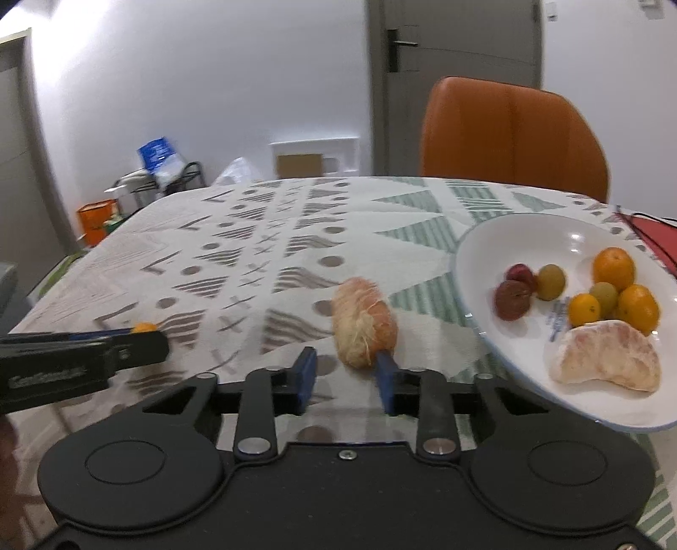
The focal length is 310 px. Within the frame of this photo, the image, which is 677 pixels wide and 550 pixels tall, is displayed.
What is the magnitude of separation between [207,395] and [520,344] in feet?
0.561

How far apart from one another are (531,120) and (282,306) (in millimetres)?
683

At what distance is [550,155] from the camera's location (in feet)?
1.862

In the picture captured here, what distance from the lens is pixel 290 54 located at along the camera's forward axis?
1259mm

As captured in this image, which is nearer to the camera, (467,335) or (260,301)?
(467,335)

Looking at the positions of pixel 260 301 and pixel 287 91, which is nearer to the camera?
pixel 260 301

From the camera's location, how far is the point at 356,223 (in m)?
0.298

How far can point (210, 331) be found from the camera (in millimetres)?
192

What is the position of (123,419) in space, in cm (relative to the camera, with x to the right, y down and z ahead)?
(-5.3, 3.3, 5.5)

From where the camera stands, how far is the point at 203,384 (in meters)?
0.080

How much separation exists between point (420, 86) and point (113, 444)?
163.6 cm

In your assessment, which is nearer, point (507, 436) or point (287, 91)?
point (507, 436)

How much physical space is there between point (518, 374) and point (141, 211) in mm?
513

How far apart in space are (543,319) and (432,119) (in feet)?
1.559

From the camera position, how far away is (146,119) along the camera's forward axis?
146.8 cm

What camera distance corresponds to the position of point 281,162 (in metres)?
1.558

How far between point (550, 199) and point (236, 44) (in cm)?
164.2

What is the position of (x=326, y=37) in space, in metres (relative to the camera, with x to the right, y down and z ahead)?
(-0.106, -1.168, 1.195)

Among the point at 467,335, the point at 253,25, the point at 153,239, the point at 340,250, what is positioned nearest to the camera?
the point at 467,335

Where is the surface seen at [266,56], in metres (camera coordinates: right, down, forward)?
(-0.412, -1.125, 1.266)

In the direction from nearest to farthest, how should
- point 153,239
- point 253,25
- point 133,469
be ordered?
1. point 133,469
2. point 153,239
3. point 253,25

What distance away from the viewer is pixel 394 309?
0.205 metres

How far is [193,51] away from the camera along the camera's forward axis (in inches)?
48.45
